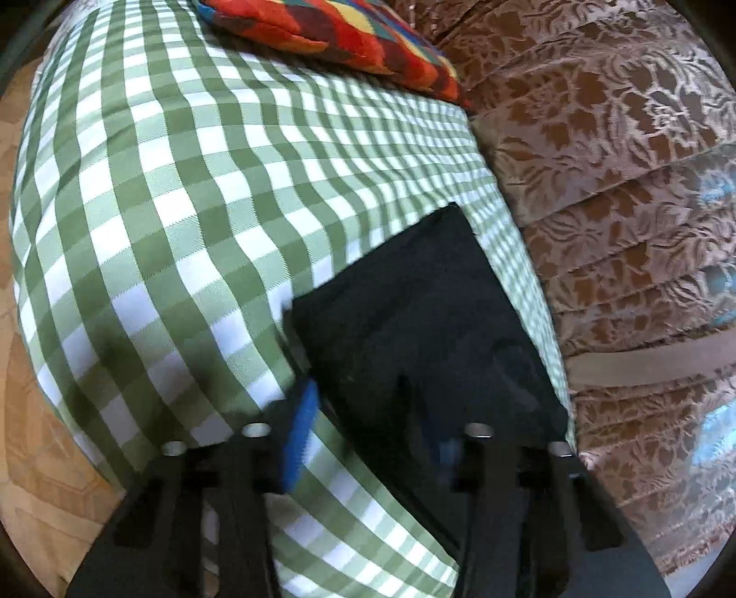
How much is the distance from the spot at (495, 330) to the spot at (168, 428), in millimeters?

223 millimeters

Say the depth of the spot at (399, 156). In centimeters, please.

23.8 centimeters

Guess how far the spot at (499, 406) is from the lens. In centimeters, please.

19.6 centimeters

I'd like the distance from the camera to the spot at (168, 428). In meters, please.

0.073 meters

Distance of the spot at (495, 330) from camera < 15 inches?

Yes

